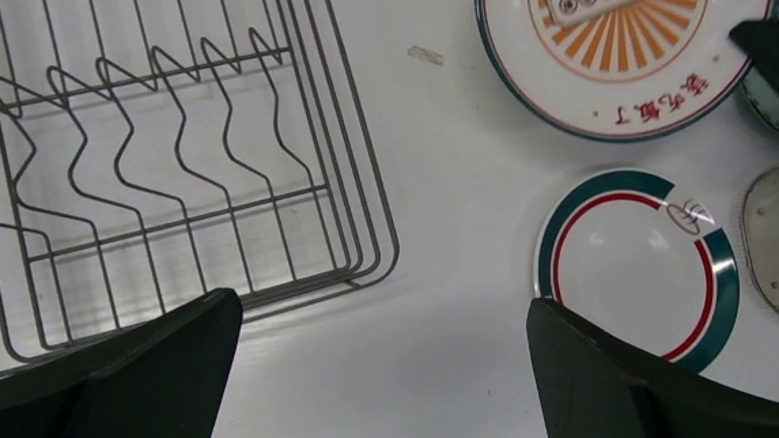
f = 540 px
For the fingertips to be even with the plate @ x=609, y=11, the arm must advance 268 millimeters.
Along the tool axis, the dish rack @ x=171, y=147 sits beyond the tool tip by 224 millimeters.
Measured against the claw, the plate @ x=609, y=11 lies right.
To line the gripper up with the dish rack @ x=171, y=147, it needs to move 168 millimeters to the left.
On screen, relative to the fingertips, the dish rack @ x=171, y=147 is higher.
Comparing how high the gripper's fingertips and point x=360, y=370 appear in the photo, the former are higher.
